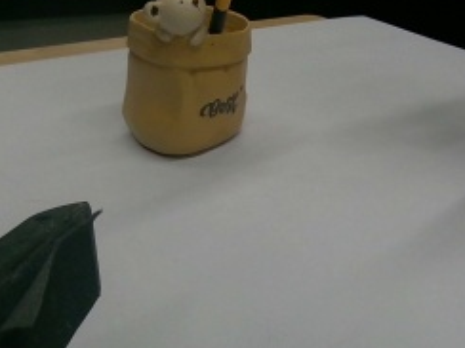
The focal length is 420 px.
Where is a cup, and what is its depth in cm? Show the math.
Location: (187, 86)
Opposite edges: (128, 78), (246, 87)
Size in the image = √((246 - 128)² + (87 - 78)²) = 118 px
Actual size ≈ 7.5 cm
Distance = focal length · actual size / size in the image = 420 · 7.5 / 118 = 26.7 cm
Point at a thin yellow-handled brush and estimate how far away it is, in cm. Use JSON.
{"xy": [223, 0], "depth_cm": 22.1}
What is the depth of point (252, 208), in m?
0.239
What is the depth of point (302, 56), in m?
0.466
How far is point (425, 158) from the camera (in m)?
0.304
